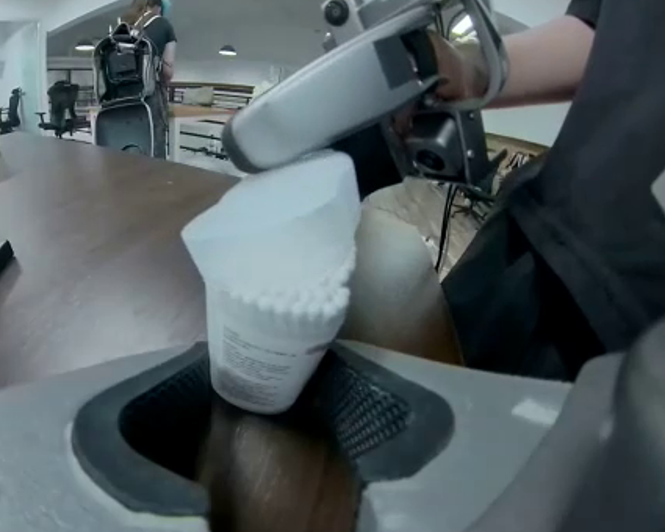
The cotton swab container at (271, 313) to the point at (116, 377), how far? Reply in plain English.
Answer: Estimated: 5.9 centimetres.
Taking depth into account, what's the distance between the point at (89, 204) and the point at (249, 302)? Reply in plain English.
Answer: Best guess: 25.0 centimetres.
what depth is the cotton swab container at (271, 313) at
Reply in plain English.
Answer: 6.8 centimetres.
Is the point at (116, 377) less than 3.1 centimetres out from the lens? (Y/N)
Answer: N
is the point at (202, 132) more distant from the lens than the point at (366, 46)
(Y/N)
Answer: Y
